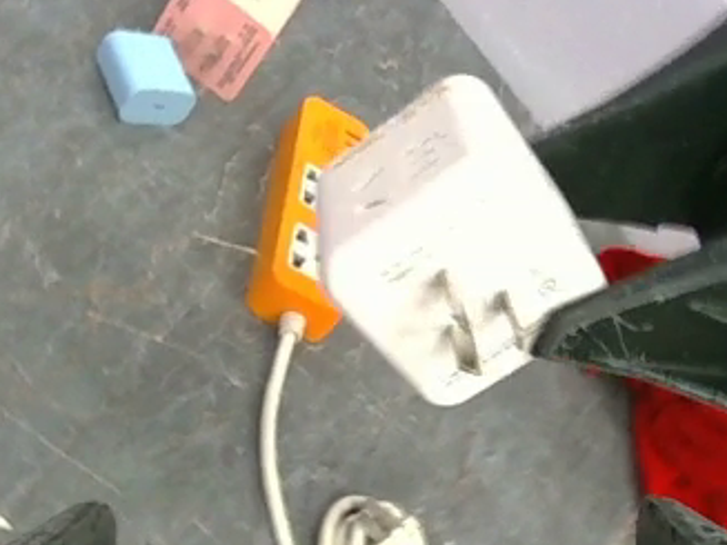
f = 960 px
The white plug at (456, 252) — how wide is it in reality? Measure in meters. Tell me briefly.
Edge to edge, the white plug at (456, 252) spans 0.058m.
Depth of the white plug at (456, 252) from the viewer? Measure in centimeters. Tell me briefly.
In camera coordinates, the white plug at (456, 252) has a depth of 22.6cm.
